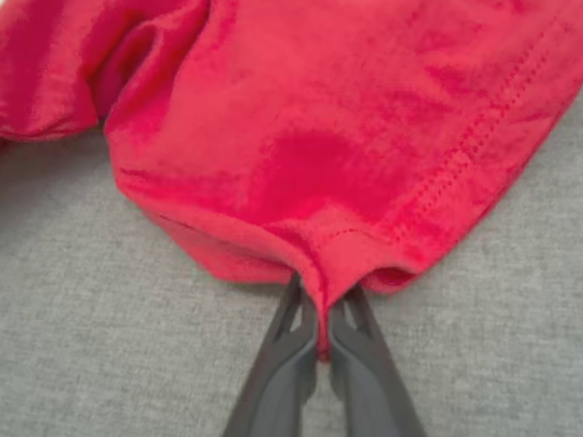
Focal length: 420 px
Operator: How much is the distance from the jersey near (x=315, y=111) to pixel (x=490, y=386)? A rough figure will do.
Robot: Approximately 9 cm
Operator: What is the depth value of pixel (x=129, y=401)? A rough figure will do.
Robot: Approximately 12 cm
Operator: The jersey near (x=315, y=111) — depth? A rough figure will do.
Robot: Approximately 13 cm
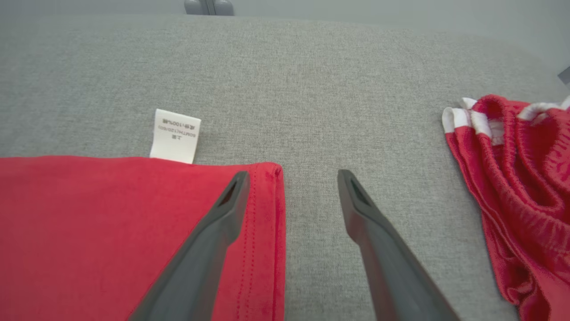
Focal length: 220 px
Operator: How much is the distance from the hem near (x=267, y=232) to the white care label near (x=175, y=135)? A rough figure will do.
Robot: Approximately 8 cm
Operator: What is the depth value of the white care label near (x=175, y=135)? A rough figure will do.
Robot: Approximately 14 cm
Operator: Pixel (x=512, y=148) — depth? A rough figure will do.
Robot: Approximately 14 cm
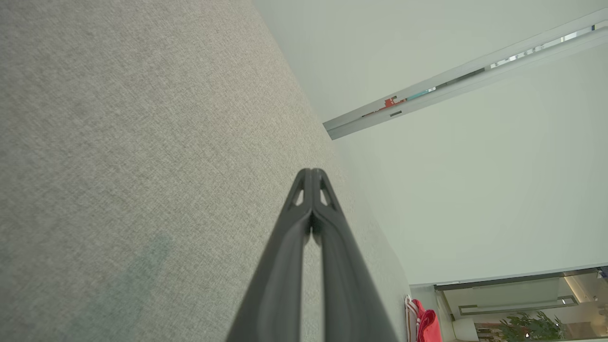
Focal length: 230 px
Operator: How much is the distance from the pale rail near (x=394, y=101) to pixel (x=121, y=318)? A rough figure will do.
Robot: Approximately 75 cm
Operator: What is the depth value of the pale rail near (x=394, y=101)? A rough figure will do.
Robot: Approximately 71 cm
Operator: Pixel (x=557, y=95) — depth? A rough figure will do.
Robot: Approximately 60 cm
